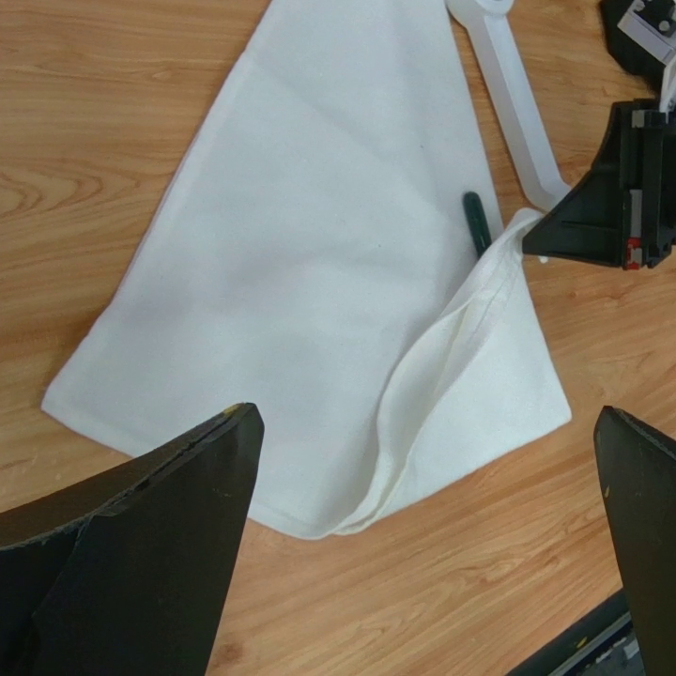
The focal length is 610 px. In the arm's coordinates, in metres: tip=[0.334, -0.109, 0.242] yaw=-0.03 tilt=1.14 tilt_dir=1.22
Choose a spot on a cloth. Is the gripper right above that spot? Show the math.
Cloth: pixel (311, 303)
Where the gripper would land: (194, 431)
Gap right in the image: about 0.066 m
Gap up in the image: about 0.082 m
Image right, in the arm's axes = (cos(yaw), sin(yaw)) = (cos(-0.03), sin(-0.03)) = (1.000, -0.030)
Image up, in the arm's axes = (-sin(yaw), cos(yaw)) = (0.030, 1.000)
Move = gap right * image right + gap up * image up = 0.066 * (1.000, -0.030) + 0.082 * (0.030, 1.000) = (0.068, 0.080) m
Goal = tip + move = (0.334, -0.109) + (0.068, 0.080) = (0.402, -0.029) m
Distance to move = sqrt(0.068^2 + 0.080^2) = 0.105 m
Lined up (within 0.02 m)? 0.105 >= 0.02, so no
